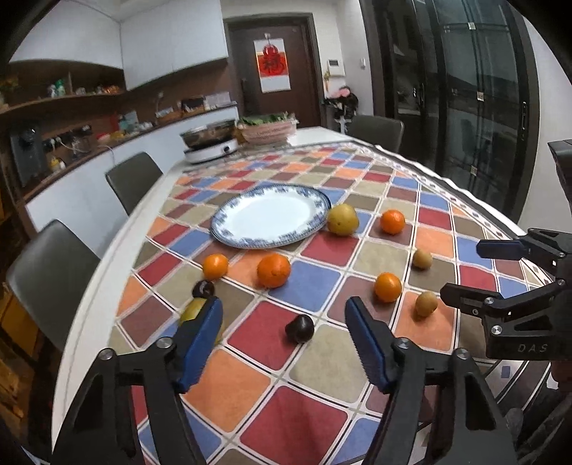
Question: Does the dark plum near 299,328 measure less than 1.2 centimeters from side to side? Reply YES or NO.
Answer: NO

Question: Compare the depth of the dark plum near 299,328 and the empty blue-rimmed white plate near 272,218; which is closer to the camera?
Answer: The dark plum is closer.

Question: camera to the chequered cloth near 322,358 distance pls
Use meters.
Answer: Close to 0.182 meters.

